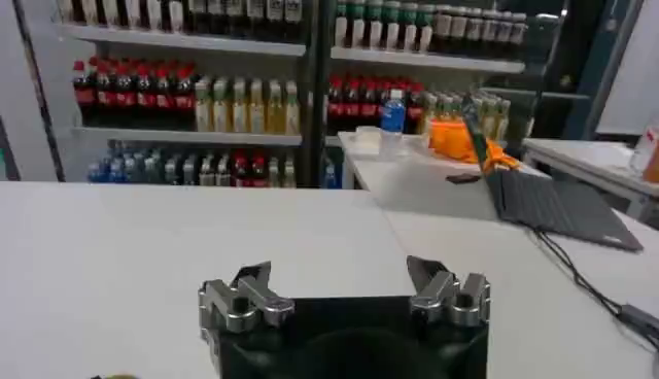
1. Between the surface at column 203, row 94 and the surface at column 314, row 103, how far is it? Give it in m. Roughly is fine. Just the number.
0.5
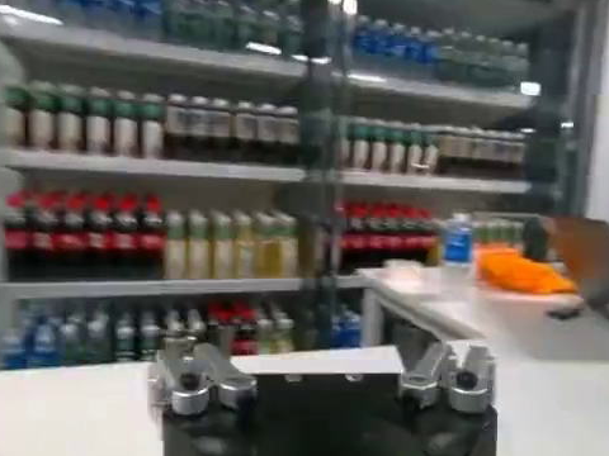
2. Between the surface at column 538, row 196 and the surface at column 159, row 329, how far is it? Give it in m. Roughly is fine. Just the number.
1.5
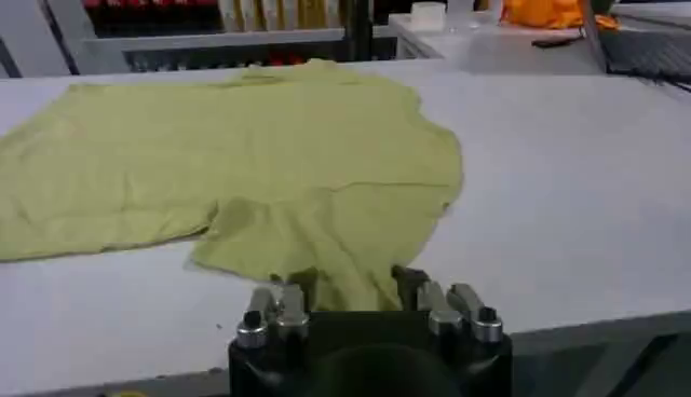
3. Between the surface at column 206, row 29 and the surface at column 560, row 99, how far is it? Give it in m. Roughly is fine. Just the number.
1.2
